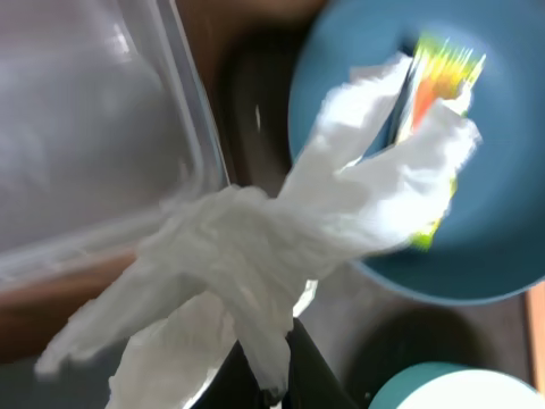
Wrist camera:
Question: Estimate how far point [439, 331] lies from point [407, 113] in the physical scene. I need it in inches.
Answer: 6 in

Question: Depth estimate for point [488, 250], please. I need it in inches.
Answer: 9 in

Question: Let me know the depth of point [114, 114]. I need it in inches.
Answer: 9 in

